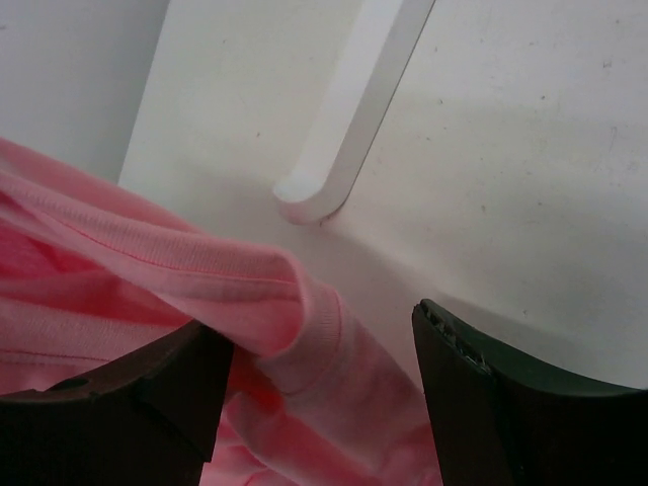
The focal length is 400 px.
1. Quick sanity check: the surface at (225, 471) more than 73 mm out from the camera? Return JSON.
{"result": true}
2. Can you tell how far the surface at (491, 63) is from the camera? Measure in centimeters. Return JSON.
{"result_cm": 17.0}
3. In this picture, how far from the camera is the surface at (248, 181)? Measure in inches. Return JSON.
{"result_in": 11.3}
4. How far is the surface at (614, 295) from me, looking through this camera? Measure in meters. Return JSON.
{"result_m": 0.128}
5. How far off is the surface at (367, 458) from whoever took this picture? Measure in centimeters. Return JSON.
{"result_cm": 14.1}
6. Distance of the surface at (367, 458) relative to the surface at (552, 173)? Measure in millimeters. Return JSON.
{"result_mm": 124}
